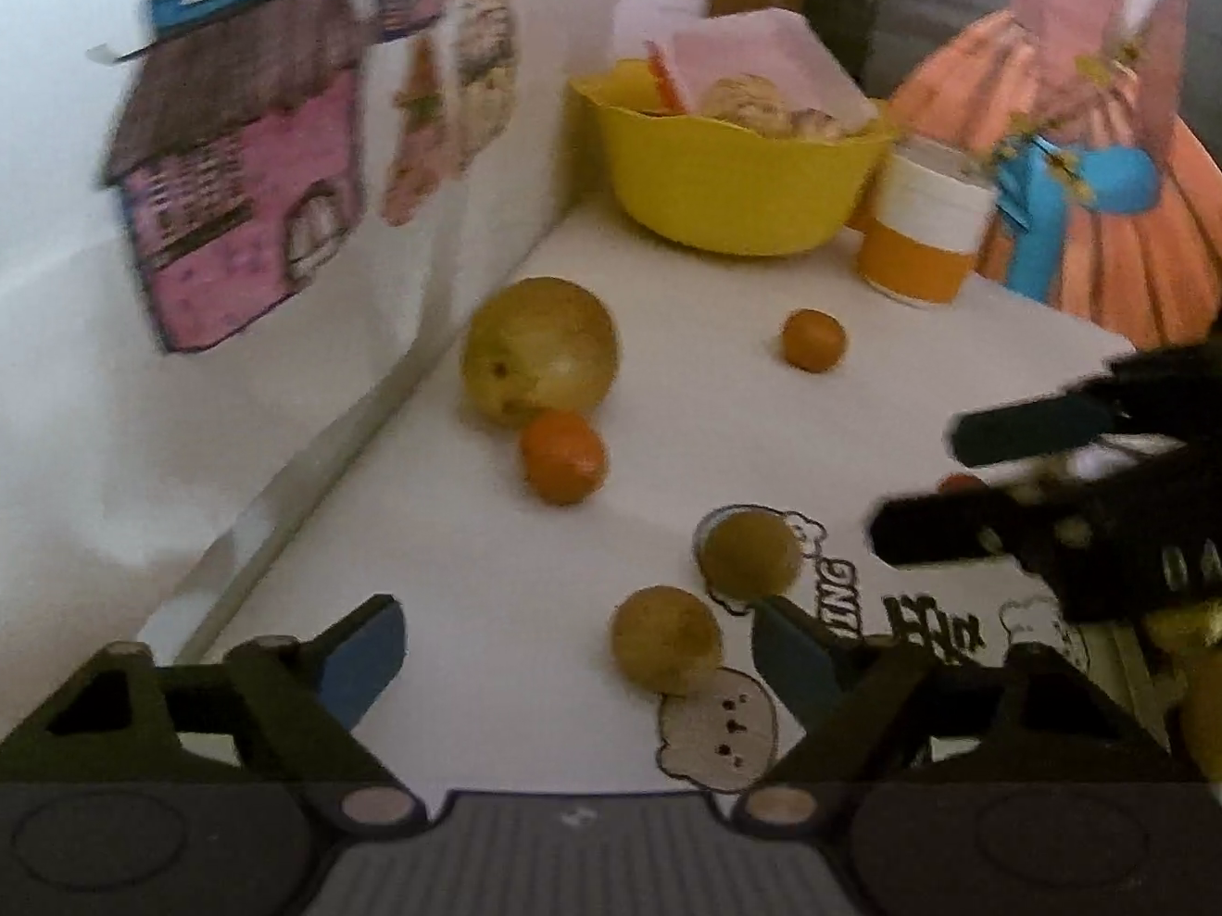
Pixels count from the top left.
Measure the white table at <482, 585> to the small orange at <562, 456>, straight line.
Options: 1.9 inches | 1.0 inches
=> 1.9 inches
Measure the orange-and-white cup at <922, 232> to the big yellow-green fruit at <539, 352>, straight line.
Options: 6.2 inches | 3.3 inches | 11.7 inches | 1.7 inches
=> 11.7 inches
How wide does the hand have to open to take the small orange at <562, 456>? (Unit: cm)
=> 2.8 centimetres
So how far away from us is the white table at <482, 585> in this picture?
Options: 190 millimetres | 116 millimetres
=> 190 millimetres
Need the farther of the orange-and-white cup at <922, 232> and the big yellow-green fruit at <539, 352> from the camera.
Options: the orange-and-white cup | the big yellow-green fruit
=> the orange-and-white cup
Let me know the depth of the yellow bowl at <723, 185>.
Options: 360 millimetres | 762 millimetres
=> 360 millimetres
